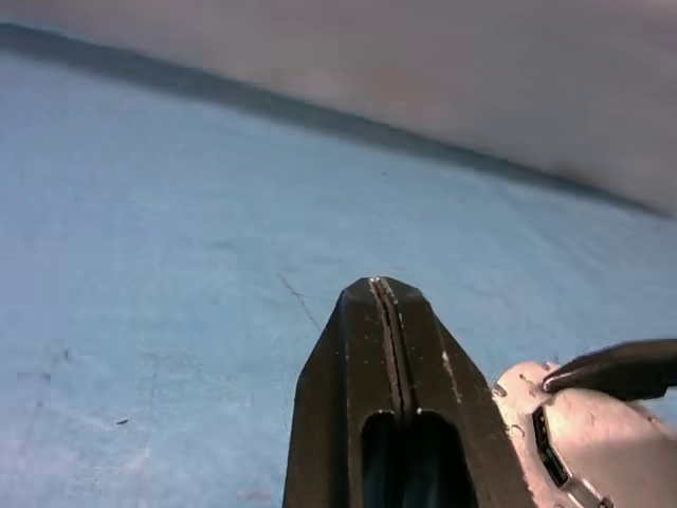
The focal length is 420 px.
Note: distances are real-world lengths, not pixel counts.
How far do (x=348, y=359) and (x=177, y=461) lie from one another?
0.110 meters

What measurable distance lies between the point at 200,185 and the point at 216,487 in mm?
218

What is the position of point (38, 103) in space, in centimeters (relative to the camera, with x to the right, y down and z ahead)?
(-23.9, -12.2, 32.9)

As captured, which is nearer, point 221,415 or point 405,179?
point 221,415

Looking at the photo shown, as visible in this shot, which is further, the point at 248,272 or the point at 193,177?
the point at 193,177

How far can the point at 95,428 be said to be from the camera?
0.145m

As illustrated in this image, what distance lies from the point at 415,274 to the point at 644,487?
18.1 cm

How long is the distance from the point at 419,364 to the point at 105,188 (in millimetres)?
260

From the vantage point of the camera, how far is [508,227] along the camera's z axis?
0.434 m

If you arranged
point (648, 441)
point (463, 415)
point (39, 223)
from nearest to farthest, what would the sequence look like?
point (463, 415) < point (648, 441) < point (39, 223)

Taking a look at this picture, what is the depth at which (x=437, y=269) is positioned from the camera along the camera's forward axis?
0.315 metres

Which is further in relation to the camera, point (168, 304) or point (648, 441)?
point (168, 304)

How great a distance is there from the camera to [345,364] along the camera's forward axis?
6.8 centimetres

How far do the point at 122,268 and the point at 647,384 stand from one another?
0.804ft

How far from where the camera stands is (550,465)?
138mm

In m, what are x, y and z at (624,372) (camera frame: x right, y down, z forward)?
(0.116, 0.047, 0.167)

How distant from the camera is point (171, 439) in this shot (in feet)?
0.493

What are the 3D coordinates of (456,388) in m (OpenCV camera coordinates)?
(0.018, 0.021, 0.064)

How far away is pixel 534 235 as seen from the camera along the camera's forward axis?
43.7 cm

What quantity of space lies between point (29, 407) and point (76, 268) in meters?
0.076

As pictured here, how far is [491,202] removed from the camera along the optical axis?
0.479 m

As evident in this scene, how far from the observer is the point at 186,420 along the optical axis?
158 millimetres

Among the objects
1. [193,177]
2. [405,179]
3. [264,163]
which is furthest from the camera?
[405,179]
